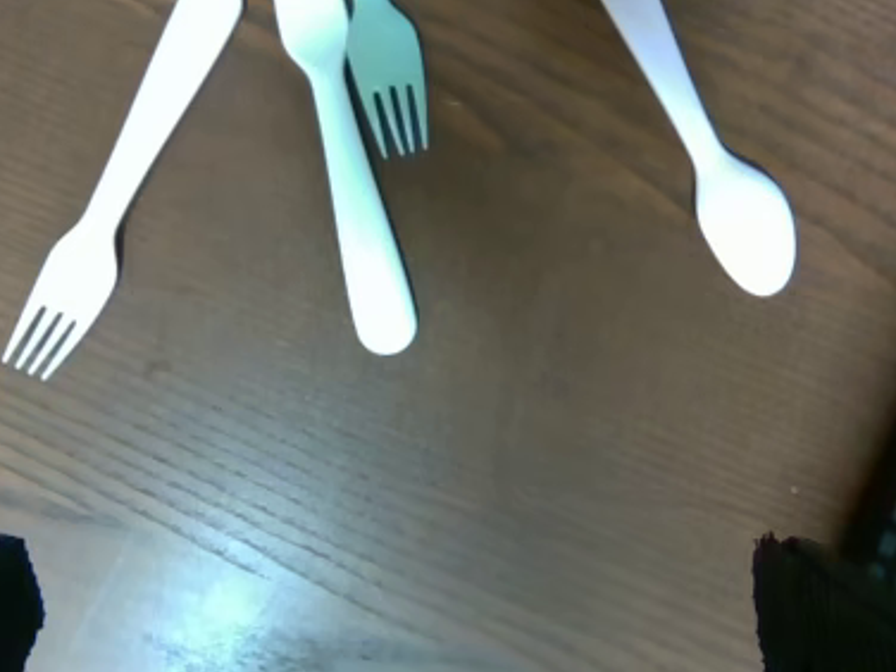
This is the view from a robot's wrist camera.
Q1. Does the gripper have to shift right to be in line with the white fork located at [72, 291], which stays put?
A1. no

Q2. What direction should the gripper shift laterally to get farther from the white spoon located at [744, 213]?
A2. left

Q3. Say the robot moves its gripper 30 cm forward in the direction it's pointing. Would the fingertips end up past where they'd be level with the white fork located at [72, 291]?
A3. yes

